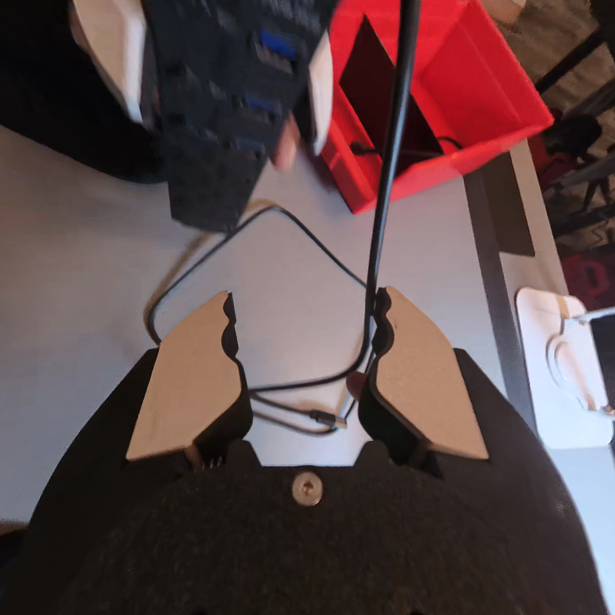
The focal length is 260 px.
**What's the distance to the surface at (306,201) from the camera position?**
0.309 m

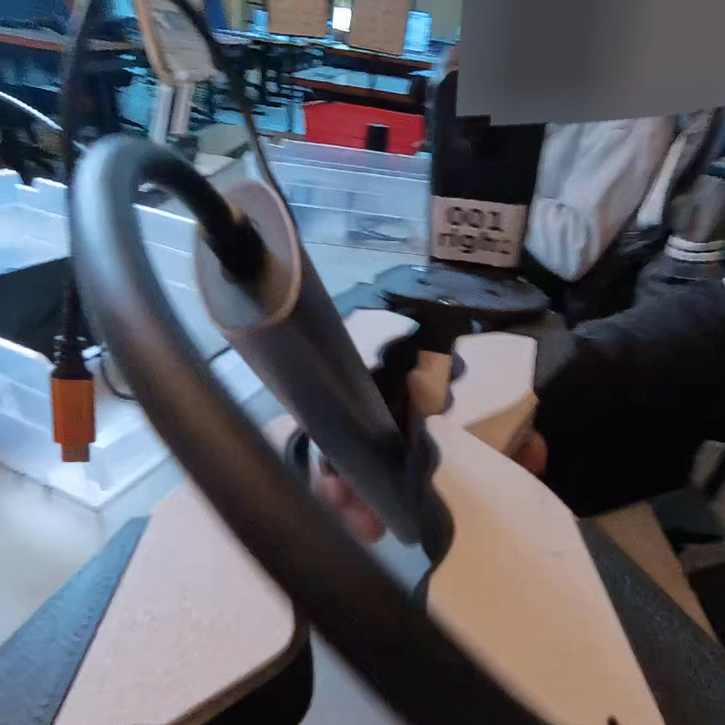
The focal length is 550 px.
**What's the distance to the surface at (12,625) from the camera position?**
0.234 m

